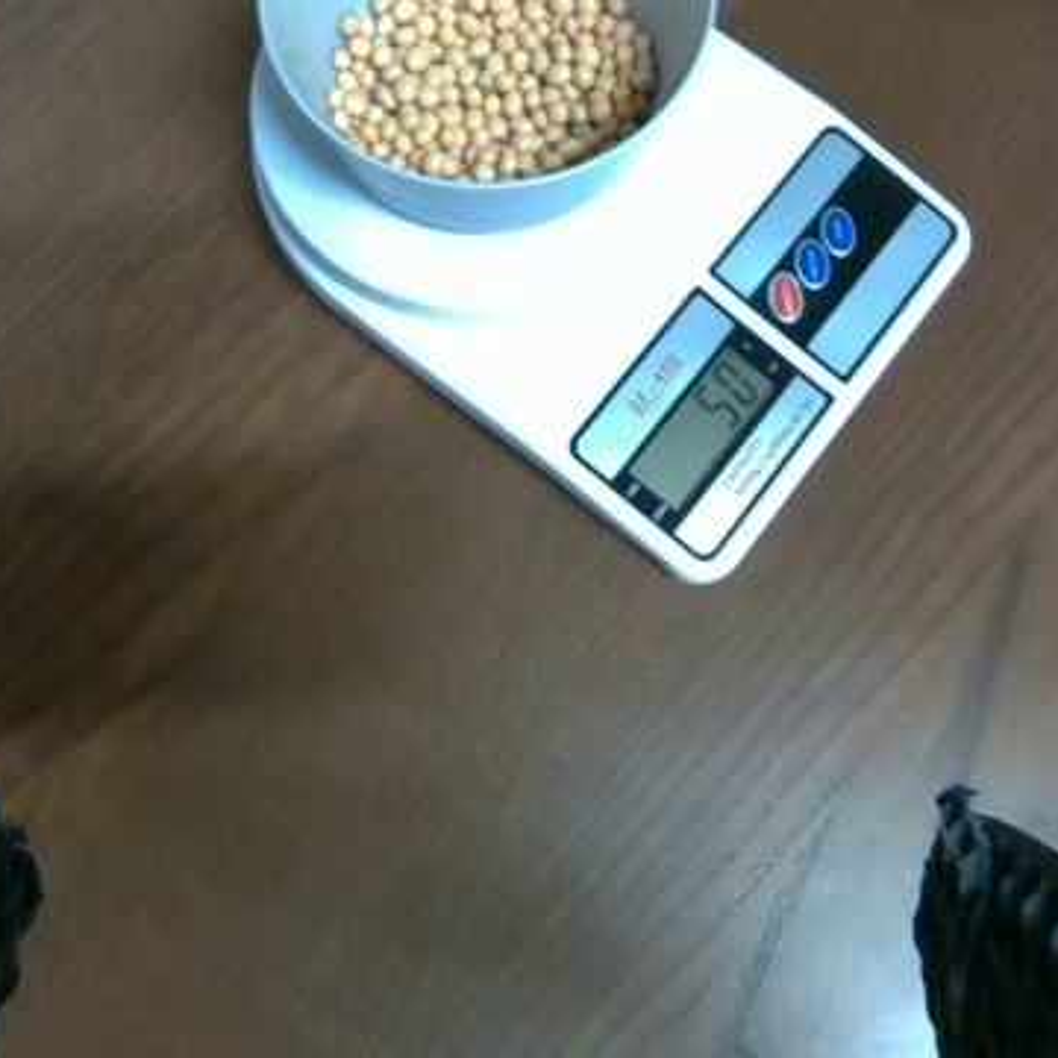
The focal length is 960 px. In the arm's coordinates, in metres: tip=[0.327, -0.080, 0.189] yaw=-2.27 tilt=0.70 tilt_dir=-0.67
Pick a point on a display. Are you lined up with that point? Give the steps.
Display: at (733, 392)
Going straight down, the gripper lands at: (493, 799)
Error right in the image ≈ 0.073 m
Error up in the image ≈ 0.121 m
Image right, in the arm's axes = (cos(yaw), sin(yaw)) = (cos(-2.27), sin(-2.27)) = (-0.644, -0.765)
Image up, in the arm's axes = (-sin(yaw), cos(yaw)) = (0.765, -0.644)
Move = error right · image right + error up · image up = 0.073 · (-0.644, -0.765) + 0.121 · (0.765, -0.644) = (0.046, -0.134) m
Goal = tip + move = (0.327, -0.080) + (0.046, -0.134) = (0.373, -0.214) m
Distance to move = √(0.046² + (-0.134)²) = 0.142 m
Lined up (within 0.02 m)? 0.142 ≥ 0.02, so no
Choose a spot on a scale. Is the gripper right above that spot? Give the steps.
Scale: at (668, 333)
Going straight down, the gripper lands at: (493, 799)
Error right in the image ≈ 0.054 m
Error up in the image ≈ 0.139 m
Image right, in the arm's axes = (cos(yaw), sin(yaw)) = (cos(-2.27), sin(-2.27)) = (-0.644, -0.765)
Image up, in the arm's axes = (-sin(yaw), cos(yaw)) = (0.765, -0.644)
Move = error right · image right + error up · image up = 0.054 · (-0.644, -0.765) + 0.139 · (0.765, -0.644) = (0.072, -0.131) m
Goal = tip + move = (0.327, -0.080) + (0.072, -0.131) = (0.399, -0.211) m
Distance to move = √(0.072² + (-0.131)²) = 0.149 m
Lined up (within 0.02 m)? 0.149 ≥ 0.02, so no
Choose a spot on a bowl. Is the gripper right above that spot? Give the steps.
Bowl: at (448, 204)
Going straight down, the gripper lands at: (493, 799)
Error right in the image ≈ -0.012 m
Error up in the image ≈ 0.154 m
Image right, in the arm's axes = (cos(yaw), sin(yaw)) = (cos(-2.27), sin(-2.27)) = (-0.644, -0.765)
Image up, in the arm's axes = (-sin(yaw), cos(yaw)) = (0.765, -0.644)
Move = error right · image right + error up · image up = -0.012 · (-0.644, -0.765) + 0.154 · (0.765, -0.644) = (0.126, -0.090) m
Goal = tip + move = (0.327, -0.080) + (0.126, -0.090) = (0.453, -0.170) m
Distance to move = √(0.126² + (-0.090)²) = 0.155 m
Lined up (within 0.02 m)? 0.155 ≥ 0.02, so no
